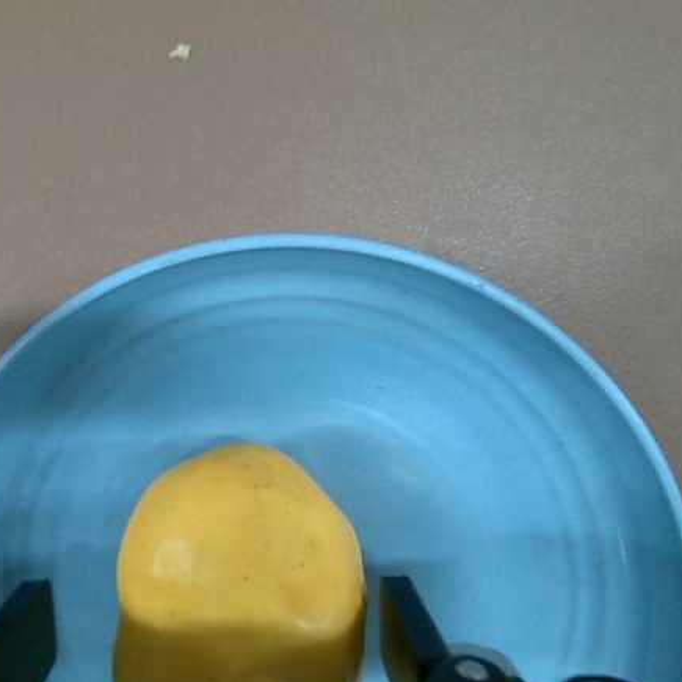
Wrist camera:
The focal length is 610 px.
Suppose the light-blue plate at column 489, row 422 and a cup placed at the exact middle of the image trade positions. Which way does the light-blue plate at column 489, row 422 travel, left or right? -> left
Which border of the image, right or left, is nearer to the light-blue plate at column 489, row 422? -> right
